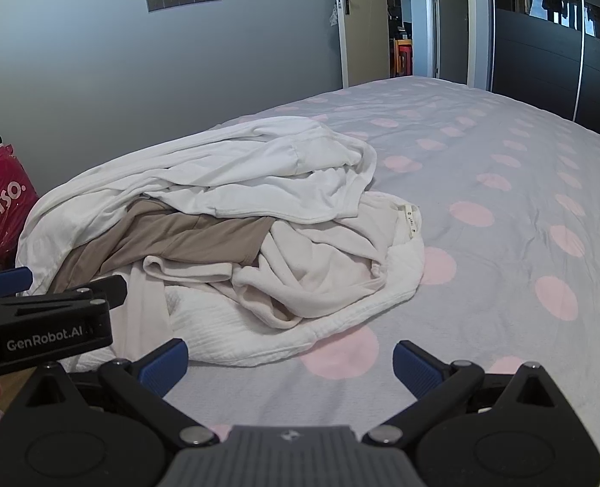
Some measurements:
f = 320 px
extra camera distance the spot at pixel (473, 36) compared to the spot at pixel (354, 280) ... 138.8 cm
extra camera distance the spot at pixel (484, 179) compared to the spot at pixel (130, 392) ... 45.8 cm
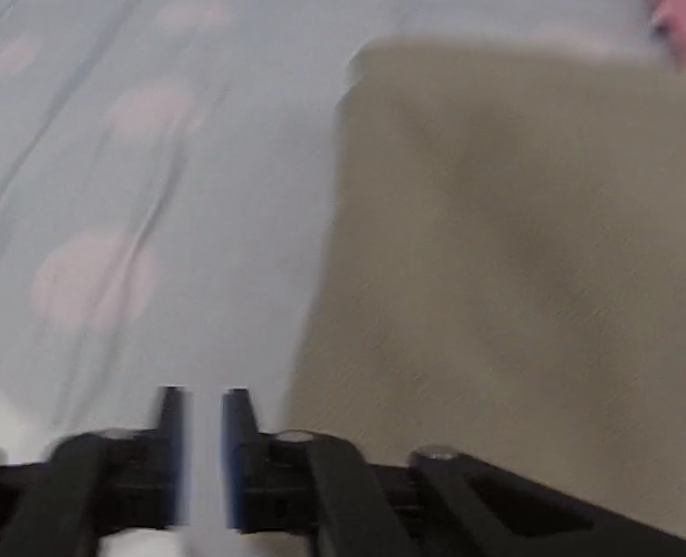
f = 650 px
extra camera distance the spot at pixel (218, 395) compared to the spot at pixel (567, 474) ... 6.6 cm
